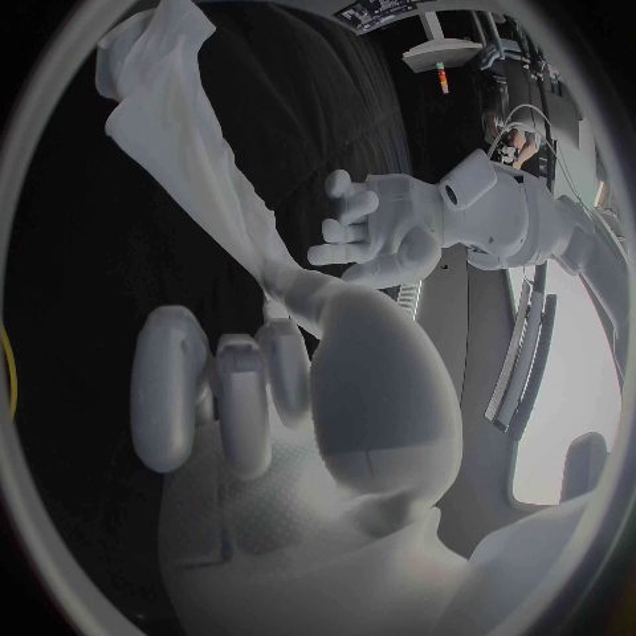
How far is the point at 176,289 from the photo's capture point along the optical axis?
34.2 cm

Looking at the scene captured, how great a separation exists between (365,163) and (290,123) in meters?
0.547

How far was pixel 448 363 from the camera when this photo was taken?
3.809 ft

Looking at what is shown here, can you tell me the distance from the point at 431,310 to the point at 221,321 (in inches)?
65.53

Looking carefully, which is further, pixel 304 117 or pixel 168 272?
pixel 304 117

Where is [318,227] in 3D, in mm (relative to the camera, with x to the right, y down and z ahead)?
(22, -280, 653)

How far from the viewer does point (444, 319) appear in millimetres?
1328

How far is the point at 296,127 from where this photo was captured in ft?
1.552

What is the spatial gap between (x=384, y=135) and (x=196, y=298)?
1458 millimetres

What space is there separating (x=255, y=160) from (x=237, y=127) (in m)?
0.092

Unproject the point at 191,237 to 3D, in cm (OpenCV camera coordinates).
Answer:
(-28.3, -14.9, 34.2)

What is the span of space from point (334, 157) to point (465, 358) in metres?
1.463

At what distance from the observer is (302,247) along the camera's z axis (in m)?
0.614

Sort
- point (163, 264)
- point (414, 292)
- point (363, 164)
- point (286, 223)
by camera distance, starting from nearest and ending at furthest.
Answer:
1. point (163, 264)
2. point (286, 223)
3. point (363, 164)
4. point (414, 292)

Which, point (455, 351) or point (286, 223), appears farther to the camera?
point (455, 351)

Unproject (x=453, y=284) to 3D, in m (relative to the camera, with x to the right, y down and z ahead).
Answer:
(1.375, -0.261, 1.408)

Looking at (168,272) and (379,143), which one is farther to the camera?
(379,143)

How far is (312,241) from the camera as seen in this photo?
64.1 cm

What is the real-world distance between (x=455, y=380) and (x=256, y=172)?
5.191 ft

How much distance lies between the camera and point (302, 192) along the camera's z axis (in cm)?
56.2

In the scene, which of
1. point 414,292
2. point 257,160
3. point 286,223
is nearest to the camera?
point 257,160

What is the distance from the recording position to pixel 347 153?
0.699 metres

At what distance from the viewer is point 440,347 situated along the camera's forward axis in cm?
125.2
